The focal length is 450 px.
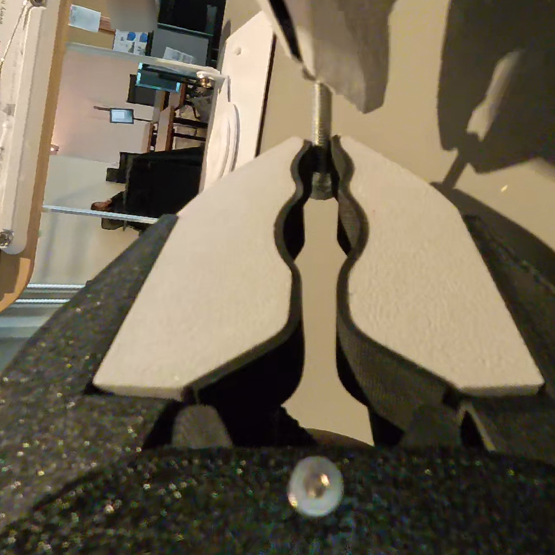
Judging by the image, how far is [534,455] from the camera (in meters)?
0.06

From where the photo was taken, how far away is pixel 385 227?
92mm

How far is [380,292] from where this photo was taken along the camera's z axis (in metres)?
0.08

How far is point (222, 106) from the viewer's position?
1.302 ft

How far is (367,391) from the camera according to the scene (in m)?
0.08

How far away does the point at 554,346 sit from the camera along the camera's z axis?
0.07 meters

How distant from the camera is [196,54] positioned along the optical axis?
2.14m

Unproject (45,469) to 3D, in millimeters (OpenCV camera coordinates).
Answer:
(-27, 21, 64)

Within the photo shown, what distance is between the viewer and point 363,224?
0.09 m

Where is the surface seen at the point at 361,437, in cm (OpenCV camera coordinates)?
(3.4, 5.8, 18.9)

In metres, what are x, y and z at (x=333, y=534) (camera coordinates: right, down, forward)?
(0.006, 0.025, 0.053)

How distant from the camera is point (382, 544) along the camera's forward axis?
52 mm
